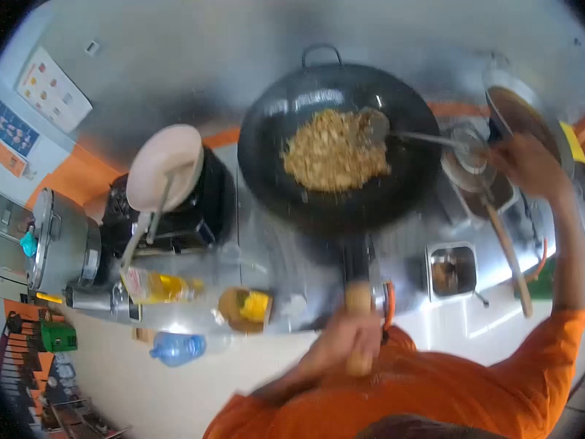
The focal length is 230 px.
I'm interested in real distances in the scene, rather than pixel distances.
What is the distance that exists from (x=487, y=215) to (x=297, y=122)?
1.861 feet

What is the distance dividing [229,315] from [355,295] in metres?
0.40

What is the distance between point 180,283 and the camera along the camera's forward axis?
0.63m

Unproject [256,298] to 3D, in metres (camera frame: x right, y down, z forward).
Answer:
(-0.105, 0.229, 0.621)

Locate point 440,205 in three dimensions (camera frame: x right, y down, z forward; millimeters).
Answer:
(462, -47, 589)

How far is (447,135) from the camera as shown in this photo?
52.1cm

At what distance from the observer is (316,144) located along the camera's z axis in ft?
1.60

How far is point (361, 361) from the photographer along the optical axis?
0.25 metres

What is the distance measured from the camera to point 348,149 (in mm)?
477

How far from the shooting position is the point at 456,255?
55.7cm

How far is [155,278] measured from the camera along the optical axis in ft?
1.81

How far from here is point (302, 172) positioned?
47.6cm

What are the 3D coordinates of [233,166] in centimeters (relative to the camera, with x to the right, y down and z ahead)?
(-20.7, -18.5, 75.5)

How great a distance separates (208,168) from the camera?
2.372ft
